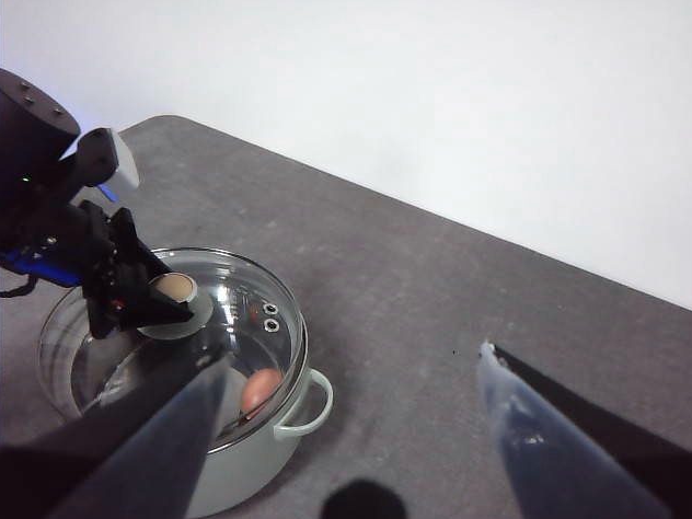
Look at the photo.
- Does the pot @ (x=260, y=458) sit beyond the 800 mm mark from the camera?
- No.
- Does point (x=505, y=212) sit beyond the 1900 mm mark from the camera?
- No.
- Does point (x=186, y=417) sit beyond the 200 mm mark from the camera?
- No.
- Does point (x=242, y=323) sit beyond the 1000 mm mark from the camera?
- No.
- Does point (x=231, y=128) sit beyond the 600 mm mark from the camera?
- Yes.
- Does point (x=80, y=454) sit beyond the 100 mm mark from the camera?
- No.
